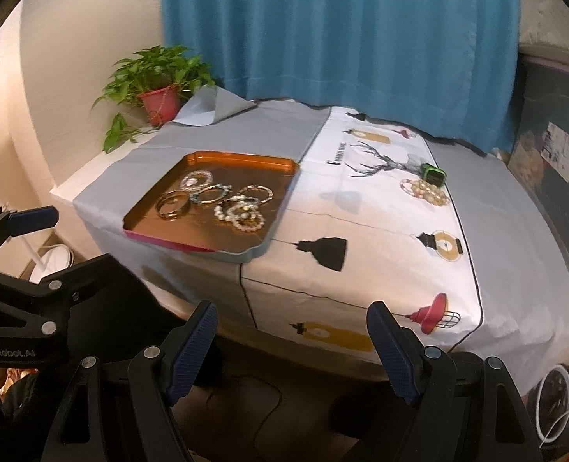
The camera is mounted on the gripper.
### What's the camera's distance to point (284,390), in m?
0.595 m.

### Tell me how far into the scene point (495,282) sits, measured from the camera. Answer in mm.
247 mm.

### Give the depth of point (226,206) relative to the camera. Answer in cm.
37.0 cm.

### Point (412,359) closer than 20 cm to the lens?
Yes.

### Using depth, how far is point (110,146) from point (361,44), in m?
0.883 m.

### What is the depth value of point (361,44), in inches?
22.1 in.

